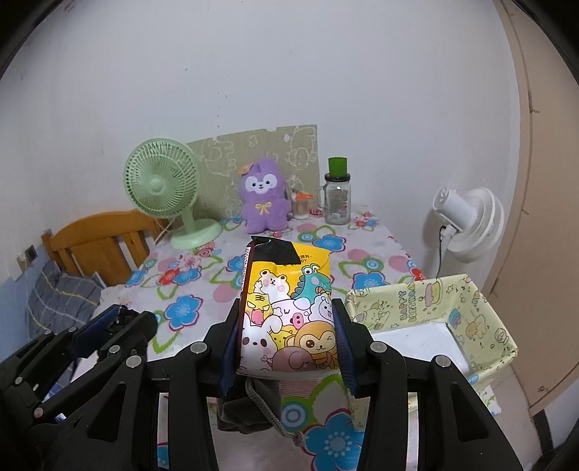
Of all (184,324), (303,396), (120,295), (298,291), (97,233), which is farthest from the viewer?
(97,233)

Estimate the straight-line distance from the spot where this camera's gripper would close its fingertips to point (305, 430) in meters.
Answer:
0.190

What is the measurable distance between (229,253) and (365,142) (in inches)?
21.22

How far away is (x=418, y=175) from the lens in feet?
2.249

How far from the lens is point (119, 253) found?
0.778 m

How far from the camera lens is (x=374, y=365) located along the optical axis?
6.9 cm

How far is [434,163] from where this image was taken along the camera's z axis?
0.658 metres

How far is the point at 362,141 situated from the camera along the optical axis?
63.3cm

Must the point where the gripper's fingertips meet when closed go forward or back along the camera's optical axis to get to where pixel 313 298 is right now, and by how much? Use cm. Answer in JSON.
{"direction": "back", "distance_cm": 2.4}

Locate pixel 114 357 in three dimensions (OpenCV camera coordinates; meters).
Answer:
(-0.081, 0.051, 0.071)

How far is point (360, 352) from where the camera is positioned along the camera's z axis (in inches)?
2.94

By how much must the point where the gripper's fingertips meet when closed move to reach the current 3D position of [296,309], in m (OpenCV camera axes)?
(0.003, -0.008, -0.029)

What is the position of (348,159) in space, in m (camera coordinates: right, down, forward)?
(0.198, -0.288, 0.665)

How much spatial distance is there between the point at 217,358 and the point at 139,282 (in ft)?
1.757

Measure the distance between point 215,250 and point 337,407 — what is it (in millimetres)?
476

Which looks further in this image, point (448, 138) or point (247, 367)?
point (448, 138)

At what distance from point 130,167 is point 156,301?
0.331 m

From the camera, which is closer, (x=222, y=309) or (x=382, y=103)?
(x=222, y=309)

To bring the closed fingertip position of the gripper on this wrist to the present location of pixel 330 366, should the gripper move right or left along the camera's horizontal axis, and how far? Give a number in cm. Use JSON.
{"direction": "right", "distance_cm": 1.9}

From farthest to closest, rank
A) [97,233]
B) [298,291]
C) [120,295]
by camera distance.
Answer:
[97,233] > [120,295] > [298,291]

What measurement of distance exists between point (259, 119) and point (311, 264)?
2.060 ft

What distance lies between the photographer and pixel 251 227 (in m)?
0.622

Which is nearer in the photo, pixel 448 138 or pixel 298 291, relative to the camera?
pixel 298 291

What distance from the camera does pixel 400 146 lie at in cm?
63.4

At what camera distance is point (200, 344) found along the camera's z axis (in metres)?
0.078

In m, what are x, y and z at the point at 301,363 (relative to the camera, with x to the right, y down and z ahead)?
(0.006, 0.050, 0.088)

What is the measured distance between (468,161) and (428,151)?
0.234 meters
